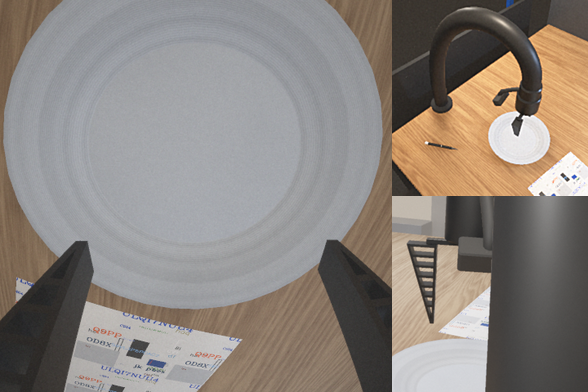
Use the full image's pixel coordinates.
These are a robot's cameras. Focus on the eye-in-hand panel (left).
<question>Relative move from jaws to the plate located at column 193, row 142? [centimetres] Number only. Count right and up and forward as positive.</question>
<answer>(-0.4, +1.2, +8.8)</answer>
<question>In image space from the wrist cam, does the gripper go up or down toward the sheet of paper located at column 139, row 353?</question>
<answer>down</answer>
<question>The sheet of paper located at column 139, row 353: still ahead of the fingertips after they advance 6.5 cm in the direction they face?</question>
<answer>Yes.</answer>
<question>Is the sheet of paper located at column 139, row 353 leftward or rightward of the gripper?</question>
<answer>left</answer>
